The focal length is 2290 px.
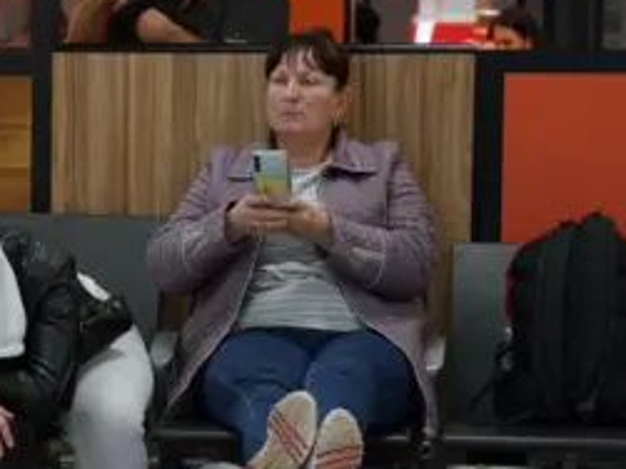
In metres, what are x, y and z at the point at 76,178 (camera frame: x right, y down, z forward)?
(-0.59, -0.14, 5.71)

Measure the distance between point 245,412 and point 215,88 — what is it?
45.7 inches

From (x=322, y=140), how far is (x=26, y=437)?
1.06 meters

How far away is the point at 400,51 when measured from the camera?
557 cm

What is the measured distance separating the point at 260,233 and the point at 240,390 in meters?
0.36

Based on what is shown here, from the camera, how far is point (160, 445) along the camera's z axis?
189 inches

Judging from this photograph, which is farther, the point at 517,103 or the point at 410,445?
the point at 517,103

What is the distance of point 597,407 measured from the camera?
4.97 metres

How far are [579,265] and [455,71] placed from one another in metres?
0.73

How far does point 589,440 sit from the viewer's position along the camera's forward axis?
488 centimetres

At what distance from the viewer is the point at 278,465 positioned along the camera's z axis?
436 centimetres

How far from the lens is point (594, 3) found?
15.6 metres

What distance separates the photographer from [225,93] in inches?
222

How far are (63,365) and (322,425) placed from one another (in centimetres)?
63

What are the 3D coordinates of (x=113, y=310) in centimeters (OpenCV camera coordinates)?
(-43, 17, 496)

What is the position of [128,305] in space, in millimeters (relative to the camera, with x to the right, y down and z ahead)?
(-440, 169, 5441)

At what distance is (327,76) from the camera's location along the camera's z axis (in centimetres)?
512

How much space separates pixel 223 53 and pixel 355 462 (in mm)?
1550

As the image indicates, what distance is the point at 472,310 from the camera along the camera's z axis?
214 inches

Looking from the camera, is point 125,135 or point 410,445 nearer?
point 410,445
